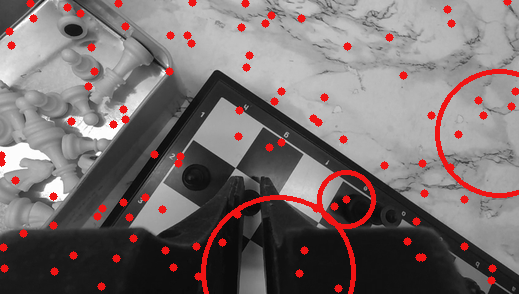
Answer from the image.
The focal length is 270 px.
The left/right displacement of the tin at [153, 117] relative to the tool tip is 5.7 centimetres to the left.
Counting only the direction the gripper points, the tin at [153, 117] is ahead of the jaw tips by 3.1 centimetres.
